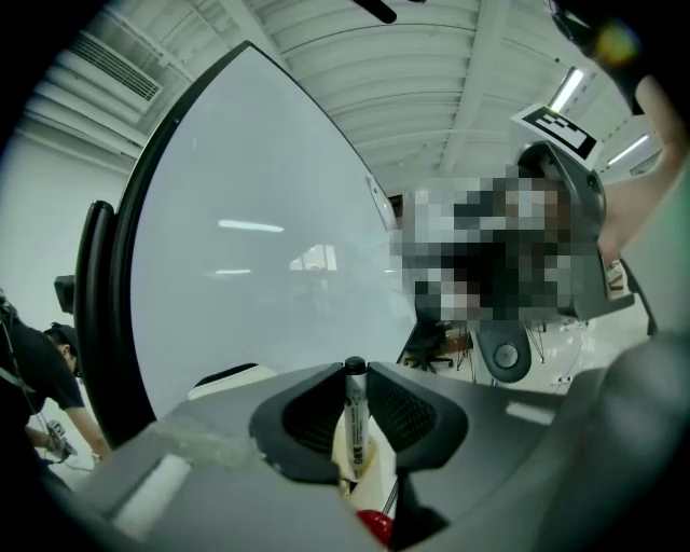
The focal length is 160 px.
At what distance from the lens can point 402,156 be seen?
1827 mm

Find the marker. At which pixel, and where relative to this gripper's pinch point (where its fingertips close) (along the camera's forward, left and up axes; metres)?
[355, 415], offset (-0.016, 0.003, -0.043)

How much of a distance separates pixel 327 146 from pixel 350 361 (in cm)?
52.6

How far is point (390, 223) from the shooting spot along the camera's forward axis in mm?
894

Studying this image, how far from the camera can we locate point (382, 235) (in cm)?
67.4

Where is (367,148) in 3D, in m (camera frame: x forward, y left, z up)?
(1.625, -0.225, 1.553)

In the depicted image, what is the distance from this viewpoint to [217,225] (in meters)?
0.122

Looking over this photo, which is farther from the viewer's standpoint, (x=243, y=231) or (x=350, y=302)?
(x=350, y=302)

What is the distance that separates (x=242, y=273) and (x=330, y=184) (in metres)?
0.312

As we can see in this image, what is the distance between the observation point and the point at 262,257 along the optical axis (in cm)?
16.5

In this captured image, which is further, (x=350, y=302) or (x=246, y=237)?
(x=350, y=302)

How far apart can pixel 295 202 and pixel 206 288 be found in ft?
0.600

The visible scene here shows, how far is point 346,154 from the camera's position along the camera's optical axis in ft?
1.732

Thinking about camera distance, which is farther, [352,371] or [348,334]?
[348,334]

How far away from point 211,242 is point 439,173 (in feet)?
9.849

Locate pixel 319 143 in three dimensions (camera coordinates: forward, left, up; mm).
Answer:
(352, 75, 354)

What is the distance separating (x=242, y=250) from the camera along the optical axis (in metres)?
0.144

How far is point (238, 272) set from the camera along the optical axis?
0.137 m
